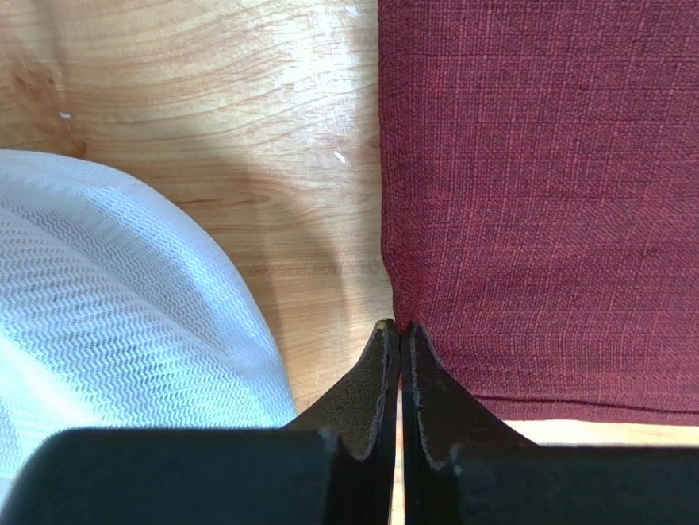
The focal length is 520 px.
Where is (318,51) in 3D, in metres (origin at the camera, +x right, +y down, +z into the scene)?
(-0.007, -0.051, 0.127)

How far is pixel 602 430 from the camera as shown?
17.7cm

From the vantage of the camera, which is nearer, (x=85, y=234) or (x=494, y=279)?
(x=85, y=234)

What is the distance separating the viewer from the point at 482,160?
127mm

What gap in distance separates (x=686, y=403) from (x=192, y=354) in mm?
157

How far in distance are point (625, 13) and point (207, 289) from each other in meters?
0.115

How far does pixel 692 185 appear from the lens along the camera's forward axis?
124mm

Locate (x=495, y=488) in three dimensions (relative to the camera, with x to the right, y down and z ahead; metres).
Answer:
(0.009, 0.014, 0.030)

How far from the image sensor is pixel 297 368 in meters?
0.190

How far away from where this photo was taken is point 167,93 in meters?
0.139

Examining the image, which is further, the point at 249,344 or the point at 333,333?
the point at 333,333

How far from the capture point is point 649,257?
0.444ft

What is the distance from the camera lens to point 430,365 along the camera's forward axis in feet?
0.350

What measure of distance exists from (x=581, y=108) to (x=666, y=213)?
0.039 metres

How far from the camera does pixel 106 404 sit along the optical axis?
0.115m

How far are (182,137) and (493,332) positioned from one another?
10.5 centimetres

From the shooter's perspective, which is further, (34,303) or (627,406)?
(627,406)
